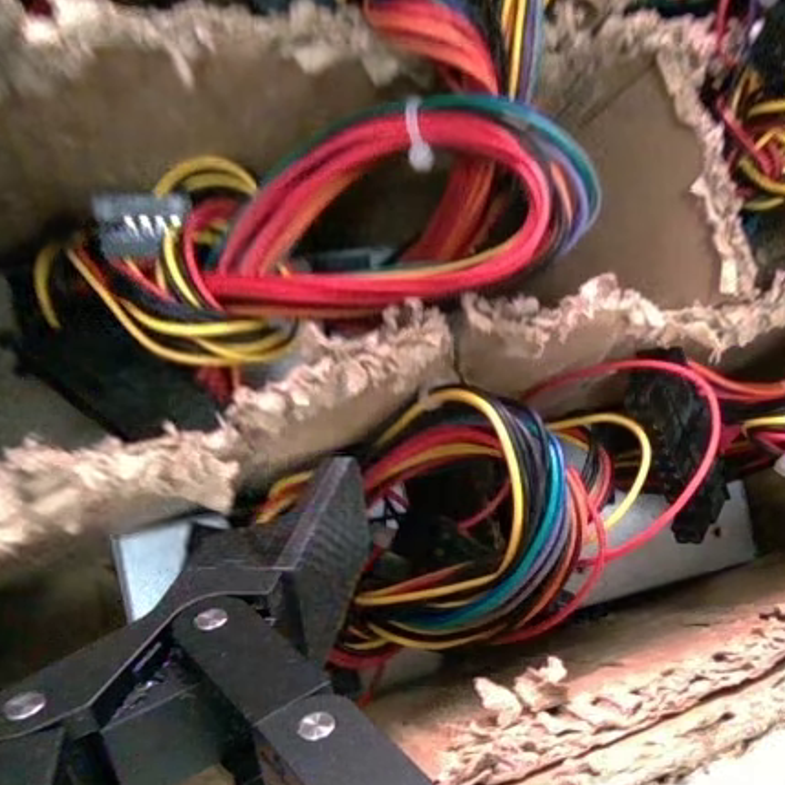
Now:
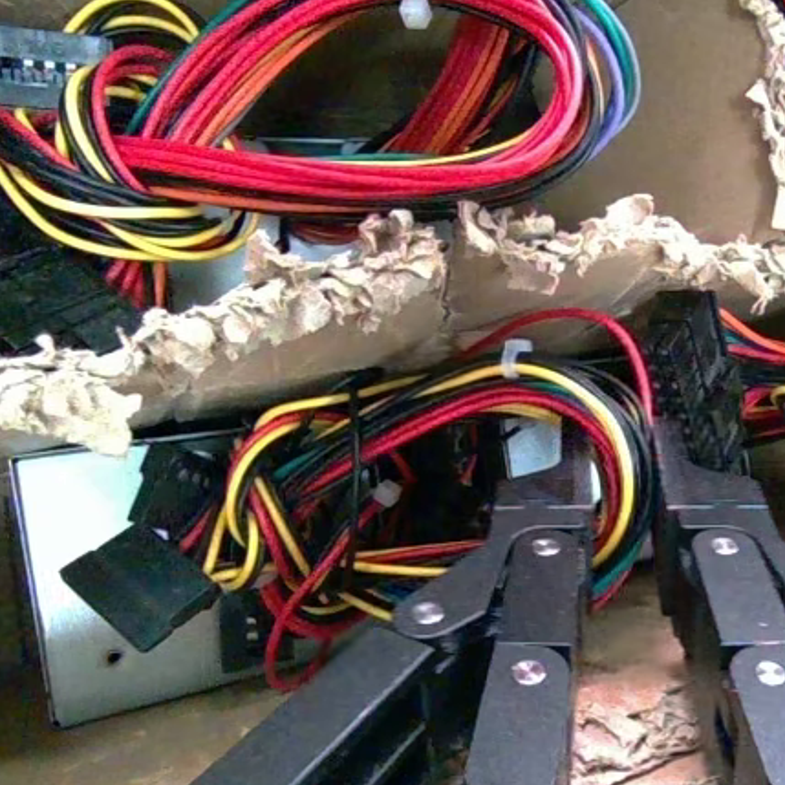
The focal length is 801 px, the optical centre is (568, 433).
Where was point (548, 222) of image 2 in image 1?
[533, 303]
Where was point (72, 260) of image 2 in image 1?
[172, 369]
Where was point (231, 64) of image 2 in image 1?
[283, 209]
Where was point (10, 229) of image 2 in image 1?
[126, 349]
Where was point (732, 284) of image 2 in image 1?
[689, 341]
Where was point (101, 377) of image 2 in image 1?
[209, 450]
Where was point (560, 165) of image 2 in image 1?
[538, 262]
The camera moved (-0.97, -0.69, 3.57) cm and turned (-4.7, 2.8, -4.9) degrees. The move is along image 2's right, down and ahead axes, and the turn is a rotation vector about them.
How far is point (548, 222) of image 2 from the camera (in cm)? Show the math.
Same point in image 1: (533, 303)
Lens distortion: small
Without the rotation = (533, 303) rotated by (4.7, -2.8, 4.9) degrees = (507, 230)
Parallax in x = 507 − 548 = -41 px
Pixels from centre = 507 − 568 = -61 px
Depth = (focal length × move right − pixels from centre × move ahead) / parallax = (801 × (-0.97) − (-61) × 3.57) / (-41) = (-776.97 − (-217.77)) / (-41) = -559.2 / (-41) = 13.6 cm
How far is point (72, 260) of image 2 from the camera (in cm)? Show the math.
Same point in image 1: (172, 369)
Lens distortion: small
Without the rotation = (172, 369) rotated by (4.7, -2.8, 4.9) degrees = (127, 263)
Parallax in x = 127 − 72 = 55 px
Pixels from centre = 127 − 568 = -441 px
Depth = (focal length × move right − pixels from centre × move ahead) / parallax = (801 × (-0.97) − (-441) × 3.57) / 55 = (-776.97 − (-1574.37)) / 55 = 797.4 / 55 = 14.5 cm
